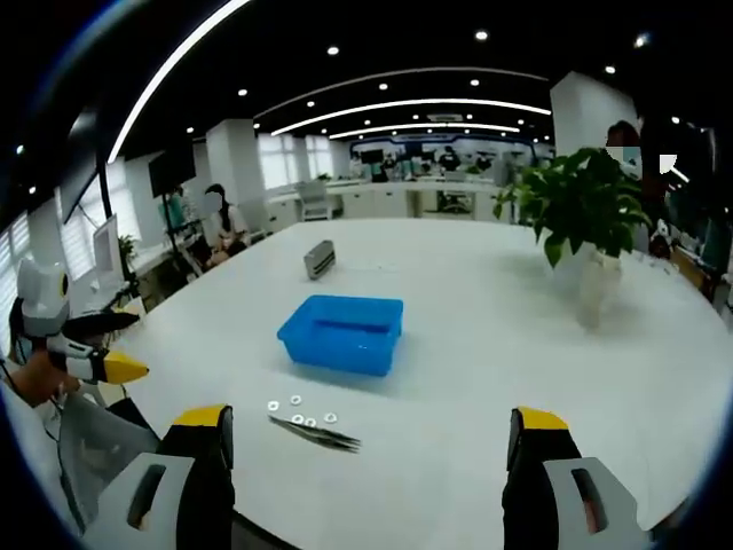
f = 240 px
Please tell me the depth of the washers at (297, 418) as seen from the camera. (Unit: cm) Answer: Around 26.3 cm.
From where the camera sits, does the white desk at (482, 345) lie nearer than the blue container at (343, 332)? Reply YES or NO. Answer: YES
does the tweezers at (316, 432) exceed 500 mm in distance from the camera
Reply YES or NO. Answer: NO
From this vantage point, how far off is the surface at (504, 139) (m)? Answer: It's roughly 4.057 m from the lens.
